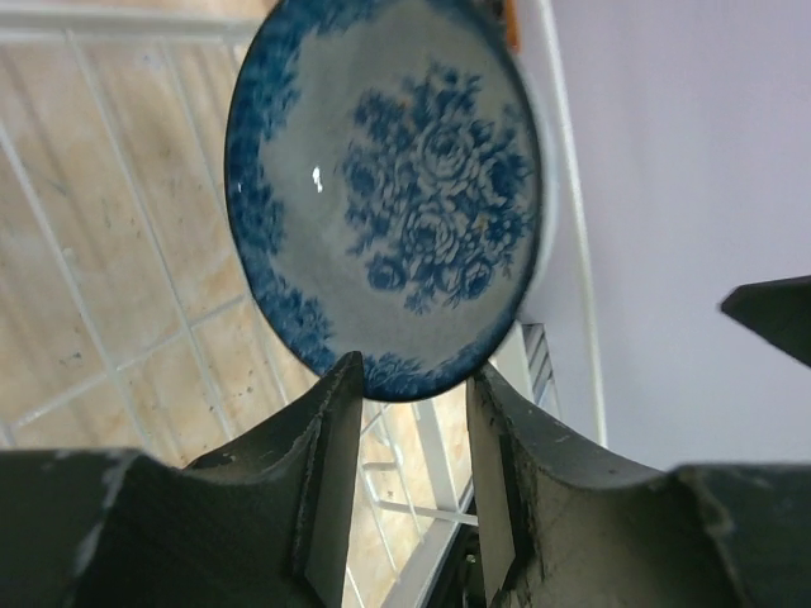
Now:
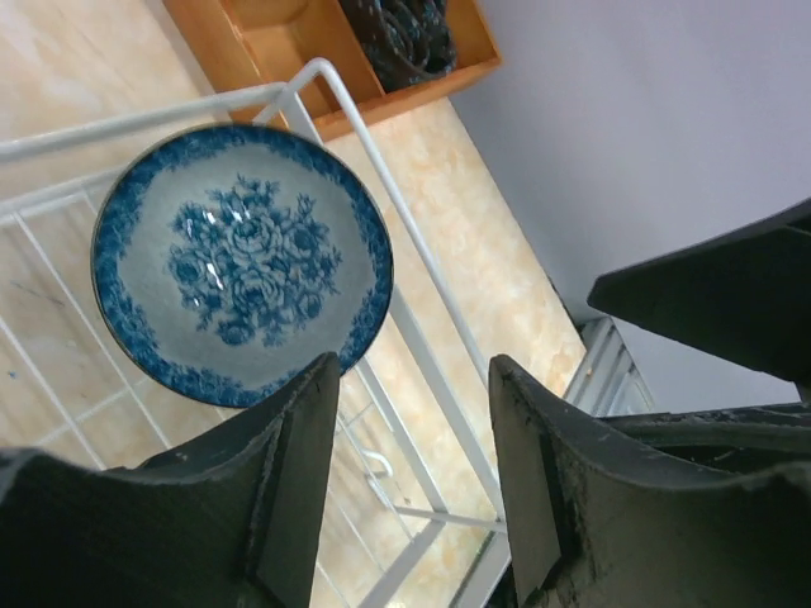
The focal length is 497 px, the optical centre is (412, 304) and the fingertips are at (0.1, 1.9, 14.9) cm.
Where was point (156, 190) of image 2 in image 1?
[325, 63]
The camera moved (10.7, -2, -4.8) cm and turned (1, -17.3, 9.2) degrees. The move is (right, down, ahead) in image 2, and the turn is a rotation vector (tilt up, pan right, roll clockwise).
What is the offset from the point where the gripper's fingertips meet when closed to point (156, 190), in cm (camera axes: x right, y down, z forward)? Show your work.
Same point in image 1: (325, 63)
Lens distortion: small
With the camera's turn undone = (325, 63) rotated by (-1, 17.3, -9.2) degrees = (440, 82)
Parallax in x = 440 - 156 = 284 px
Pixels from centre = 440 - 412 = 28 px
Depth = (focal length * move right - pixels from centre * move ahead) / parallax = (497 * 10.7 - 28 * (-4.8)) / 284 = (5317.9 - (-134.4)) / 284 = 5452.3 / 284 = 19.2 cm
Right of the camera = (x - centre x) * depth / focal length = (156 - 412) * 19.2 / 497 = -9.9 cm
Down from the camera = (y - centre y) * depth / focal length = (190 - 304) * 19.2 / 497 = -4.4 cm
Offset = (right, down, depth) - fingertips = (-9.9, -4.4, 19.2) - (0.1, 1.9, 14.9) = (-10.0, -6.3, 4.3) cm
Between the fingers? no
